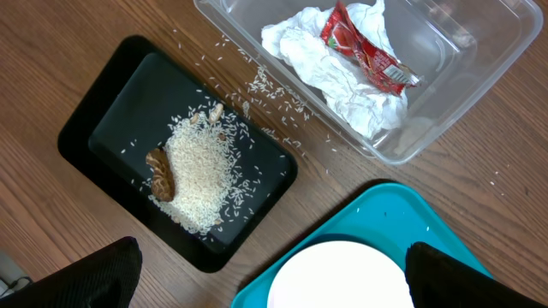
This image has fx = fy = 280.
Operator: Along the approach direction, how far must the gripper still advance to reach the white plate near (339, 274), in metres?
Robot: 0.186 metres.
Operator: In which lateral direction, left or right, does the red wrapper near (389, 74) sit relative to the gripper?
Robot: Right.
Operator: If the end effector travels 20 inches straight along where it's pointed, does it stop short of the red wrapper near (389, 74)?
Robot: No.
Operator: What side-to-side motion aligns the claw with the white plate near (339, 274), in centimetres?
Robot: 8.3 centimetres right.
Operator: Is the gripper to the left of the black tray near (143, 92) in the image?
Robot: No.
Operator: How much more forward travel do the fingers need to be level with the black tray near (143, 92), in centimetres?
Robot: 30.3 centimetres.
